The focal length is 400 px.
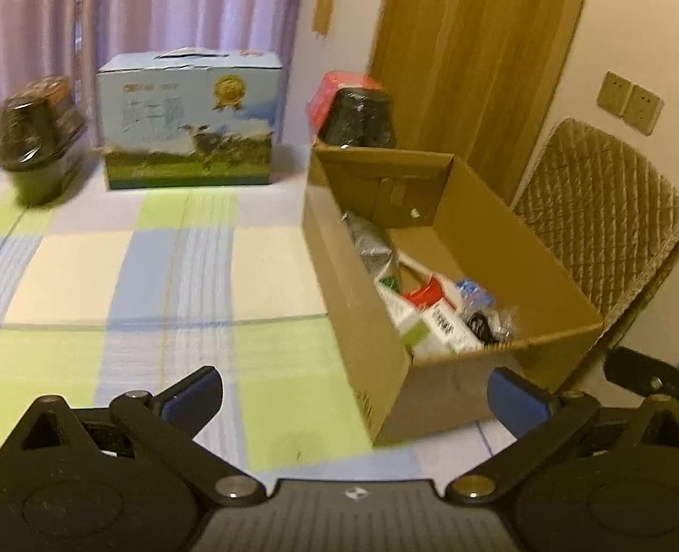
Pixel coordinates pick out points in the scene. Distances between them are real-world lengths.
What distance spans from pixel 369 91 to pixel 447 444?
0.496 metres

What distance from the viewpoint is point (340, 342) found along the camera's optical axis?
41.9cm

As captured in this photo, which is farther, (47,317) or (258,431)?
(47,317)

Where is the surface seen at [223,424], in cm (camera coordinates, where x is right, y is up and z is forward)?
(-10.5, -13.3, 33.7)

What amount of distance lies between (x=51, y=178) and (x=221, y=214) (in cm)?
29.2

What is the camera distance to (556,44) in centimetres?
76.0

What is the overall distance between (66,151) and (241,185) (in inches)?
12.00

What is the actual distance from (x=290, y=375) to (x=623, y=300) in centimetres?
65.7

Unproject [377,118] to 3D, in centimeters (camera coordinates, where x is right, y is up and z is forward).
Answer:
(5.6, 23.6, 57.4)

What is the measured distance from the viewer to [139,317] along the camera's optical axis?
411 mm

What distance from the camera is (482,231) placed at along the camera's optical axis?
1.664ft

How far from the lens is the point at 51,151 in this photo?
1.550 ft

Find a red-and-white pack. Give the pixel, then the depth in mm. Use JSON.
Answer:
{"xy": [426, 296], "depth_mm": 433}

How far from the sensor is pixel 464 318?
0.424 meters

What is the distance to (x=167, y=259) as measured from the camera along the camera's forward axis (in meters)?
0.486

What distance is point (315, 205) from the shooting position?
0.476 m

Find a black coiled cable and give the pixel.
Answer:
(483,329)

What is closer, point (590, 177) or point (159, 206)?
point (159, 206)

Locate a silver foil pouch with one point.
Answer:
[372,247]

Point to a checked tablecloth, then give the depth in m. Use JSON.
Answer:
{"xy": [93, 280], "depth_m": 0.434}

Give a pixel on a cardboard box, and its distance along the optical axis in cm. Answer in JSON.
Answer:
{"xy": [521, 247], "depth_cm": 43.3}

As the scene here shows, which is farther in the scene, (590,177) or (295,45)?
(295,45)
